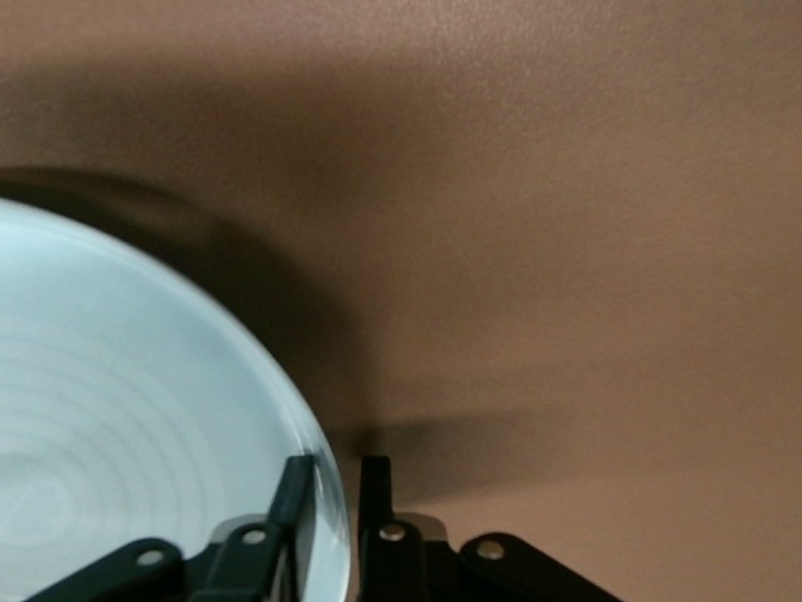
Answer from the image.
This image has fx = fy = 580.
The plate at (88, 407) — how much sideways and how much up or down to line up?
A. left by 6.5cm, then down by 2.7cm B. right by 6.5cm, then up by 2.7cm C. right by 6.5cm, then down by 2.7cm D. left by 6.5cm, then up by 2.7cm
D.
